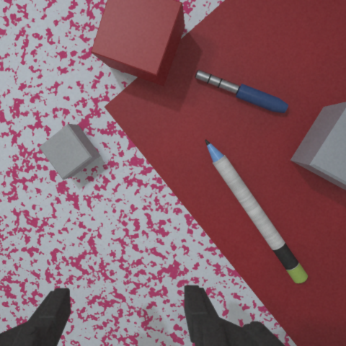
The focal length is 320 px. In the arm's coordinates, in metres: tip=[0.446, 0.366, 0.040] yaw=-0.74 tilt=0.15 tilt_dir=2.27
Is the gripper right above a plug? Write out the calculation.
Plug: pixel (244, 92)
Spot straight below the gripper: (153, 235)
Gap right in the picture ≈ 0.061 m
Gap up in the picture ≈ 0.099 m
Picture right, in the arm's axes = (cos(yaw), sin(yaw)) = (cos(-0.74), sin(-0.74)) = (0.738, -0.674)
Picture up, in the arm's axes = (-sin(yaw), cos(yaw)) = (0.674, 0.738)
Move = gap right · picture right + gap up · picture up = 0.061 · (0.738, -0.674) + 0.099 · (0.674, 0.738) = (0.112, 0.032) m
Target = tip + move = (0.446, 0.366) + (0.112, 0.032) = (0.558, 0.398) m
Distance to move = √(0.112² + 0.032²) = 0.116 m
Lined up (within 0.02 m)? 0.116 ≥ 0.02, so no
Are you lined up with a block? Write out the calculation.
Block: pixel (69, 150)
Spot straight below the gripper: (153, 235)
Gap right in the picture ≈ -0.053 m
Gap up in the picture ≈ 0.063 m
Picture right, in the arm's axes = (cos(yaw), sin(yaw)) = (cos(-0.74), sin(-0.74)) = (0.738, -0.674)
Picture up, in the arm's axes = (-sin(yaw), cos(yaw)) = (0.674, 0.738)
Move = gap right · picture right + gap up · picture up = -0.053 · (0.738, -0.674) + 0.063 · (0.674, 0.738) = (0.003, 0.082) m
Target = tip + move = (0.446, 0.366) + (0.003, 0.082) = (0.449, 0.448) m
Distance to move = √(0.003² + 0.082²) = 0.082 m
Lined up (within 0.02 m)? 0.082 ≥ 0.02, so no
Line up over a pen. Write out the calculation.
Pen: pixel (257, 215)
Spot straight below the gripper: (153, 235)
Gap right in the picture ≈ 0.071 m
Gap up in the picture ≈ 0.019 m
Picture right, in the arm's axes = (cos(yaw), sin(yaw)) = (cos(-0.74), sin(-0.74)) = (0.738, -0.674)
Picture up, in the arm's axes = (-sin(yaw), cos(yaw)) = (0.674, 0.738)
Move = gap right · picture right + gap up · picture up = 0.071 · (0.738, -0.674) + 0.019 · (0.674, 0.738) = (0.065, -0.034) m
Target = tip + move = (0.446, 0.366) + (0.065, -0.034) = (0.511, 0.332) m
Distance to move = √(0.065² + (-0.034)²) = 0.073 m
Already lined up (within 0.02 m)? 0.073 ≥ 0.02, so no
